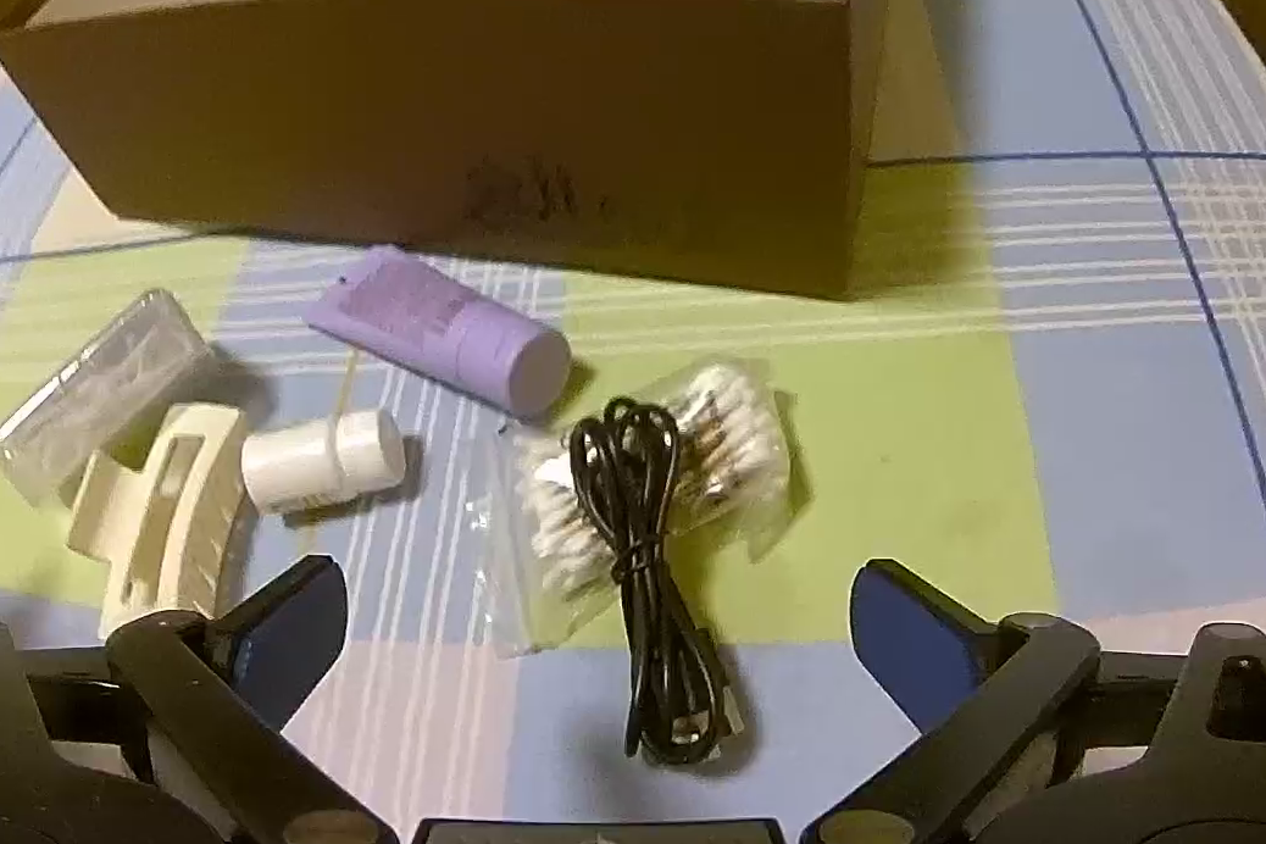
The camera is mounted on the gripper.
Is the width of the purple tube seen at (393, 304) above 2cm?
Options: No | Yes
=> Yes
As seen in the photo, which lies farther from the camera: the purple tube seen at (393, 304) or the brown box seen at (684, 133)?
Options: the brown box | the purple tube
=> the purple tube
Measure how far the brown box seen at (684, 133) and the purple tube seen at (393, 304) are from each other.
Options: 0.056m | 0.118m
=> 0.118m
